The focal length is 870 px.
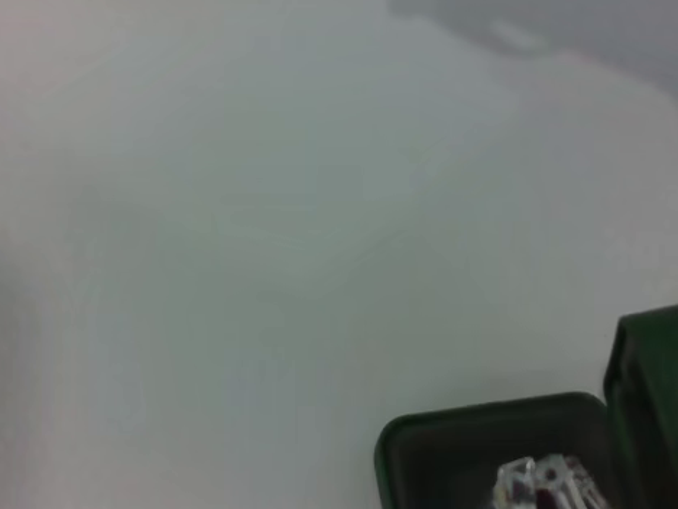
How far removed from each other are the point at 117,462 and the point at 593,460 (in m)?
0.135

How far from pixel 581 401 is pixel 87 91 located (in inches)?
7.56

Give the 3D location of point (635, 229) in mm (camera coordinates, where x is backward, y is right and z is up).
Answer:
(-300, 100, 8)

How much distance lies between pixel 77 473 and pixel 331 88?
158 mm

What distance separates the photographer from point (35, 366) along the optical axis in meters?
0.260

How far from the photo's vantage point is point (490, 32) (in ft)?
1.102

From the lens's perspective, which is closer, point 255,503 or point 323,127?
point 255,503

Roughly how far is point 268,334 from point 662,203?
144mm

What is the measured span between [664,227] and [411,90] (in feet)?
0.328

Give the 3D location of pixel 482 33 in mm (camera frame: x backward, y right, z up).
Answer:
(-335, 54, 83)

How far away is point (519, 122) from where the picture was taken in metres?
0.319

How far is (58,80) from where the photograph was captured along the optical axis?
305 millimetres

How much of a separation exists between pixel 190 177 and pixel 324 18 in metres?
0.084

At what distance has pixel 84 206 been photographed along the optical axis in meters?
0.285

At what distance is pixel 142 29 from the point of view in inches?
12.56

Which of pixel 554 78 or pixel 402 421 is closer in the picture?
pixel 402 421

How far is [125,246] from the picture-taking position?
280 millimetres

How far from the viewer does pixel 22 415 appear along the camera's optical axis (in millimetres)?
253

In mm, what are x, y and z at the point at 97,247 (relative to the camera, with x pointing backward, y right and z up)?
(-279, -77, 2)

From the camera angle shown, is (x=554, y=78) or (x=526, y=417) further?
(x=554, y=78)

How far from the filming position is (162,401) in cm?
26.0
